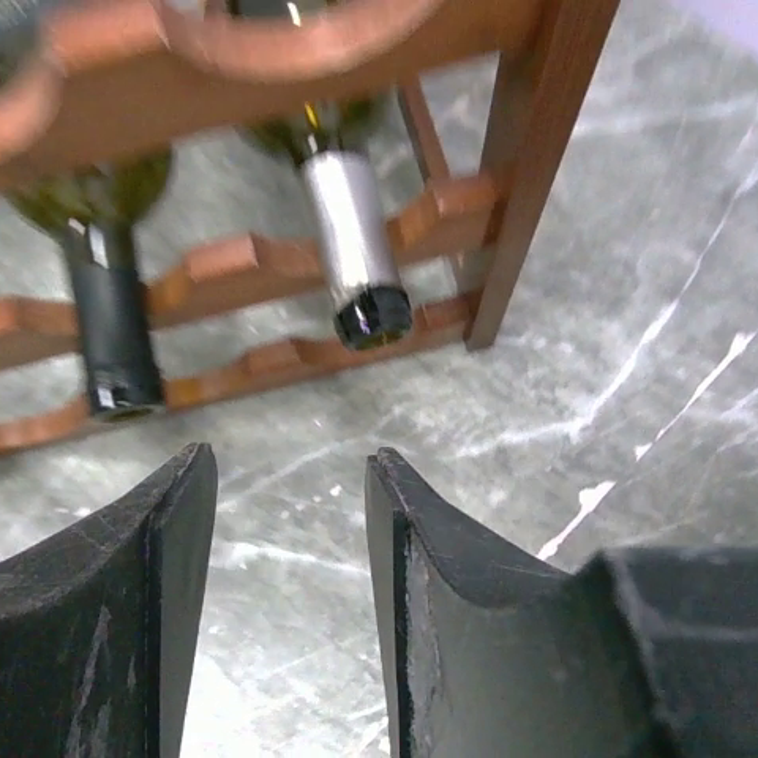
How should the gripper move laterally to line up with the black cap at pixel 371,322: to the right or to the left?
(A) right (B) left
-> A
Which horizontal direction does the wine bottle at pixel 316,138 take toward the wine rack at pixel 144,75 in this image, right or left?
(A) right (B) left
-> B
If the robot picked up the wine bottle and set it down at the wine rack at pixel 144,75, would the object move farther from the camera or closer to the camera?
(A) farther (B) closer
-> B
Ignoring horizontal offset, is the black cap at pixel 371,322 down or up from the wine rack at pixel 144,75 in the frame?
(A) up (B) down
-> B
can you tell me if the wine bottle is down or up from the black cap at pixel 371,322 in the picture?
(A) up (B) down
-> A
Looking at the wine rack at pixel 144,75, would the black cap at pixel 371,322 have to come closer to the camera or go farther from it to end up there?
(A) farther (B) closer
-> B
